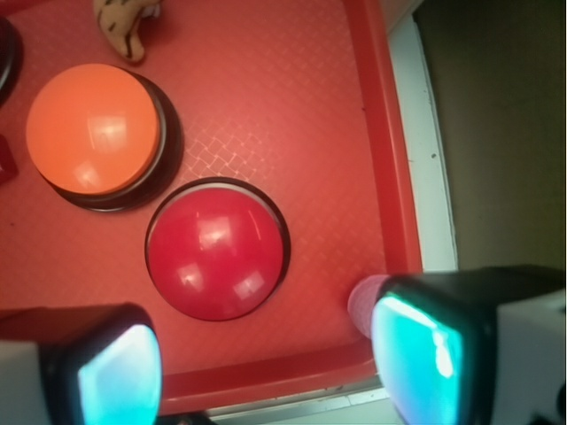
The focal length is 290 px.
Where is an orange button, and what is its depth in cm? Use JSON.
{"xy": [92, 129], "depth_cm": 15.3}
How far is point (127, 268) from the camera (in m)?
0.185
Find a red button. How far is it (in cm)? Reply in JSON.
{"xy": [216, 251], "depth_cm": 15.4}
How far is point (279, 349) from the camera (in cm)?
19.5
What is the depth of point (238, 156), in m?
0.192
